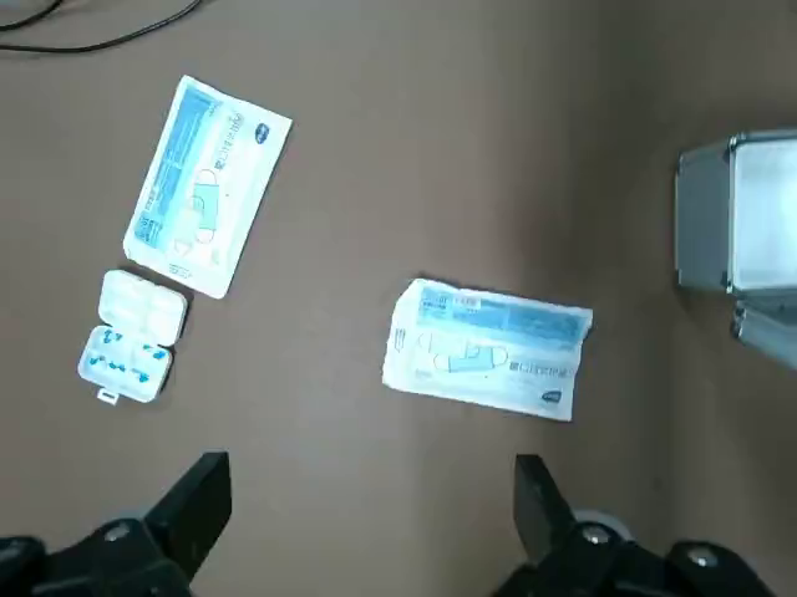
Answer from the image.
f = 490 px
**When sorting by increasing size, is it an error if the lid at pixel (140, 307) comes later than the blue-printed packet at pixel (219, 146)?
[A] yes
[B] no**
A

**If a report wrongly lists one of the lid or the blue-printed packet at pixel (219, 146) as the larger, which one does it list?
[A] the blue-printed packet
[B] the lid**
B

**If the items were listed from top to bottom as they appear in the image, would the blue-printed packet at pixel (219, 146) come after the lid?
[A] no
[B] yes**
A

